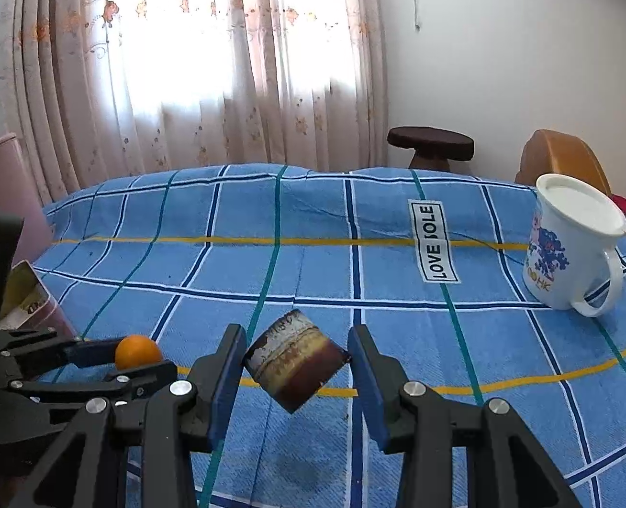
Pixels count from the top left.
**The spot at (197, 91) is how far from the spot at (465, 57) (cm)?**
191.8

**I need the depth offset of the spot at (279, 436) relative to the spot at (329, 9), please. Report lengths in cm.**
-127.2

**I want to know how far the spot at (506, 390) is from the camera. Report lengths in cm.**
14.2

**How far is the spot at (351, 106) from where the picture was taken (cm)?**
183.4

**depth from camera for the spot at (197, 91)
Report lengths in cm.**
105.0

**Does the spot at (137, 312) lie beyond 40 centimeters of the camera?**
no

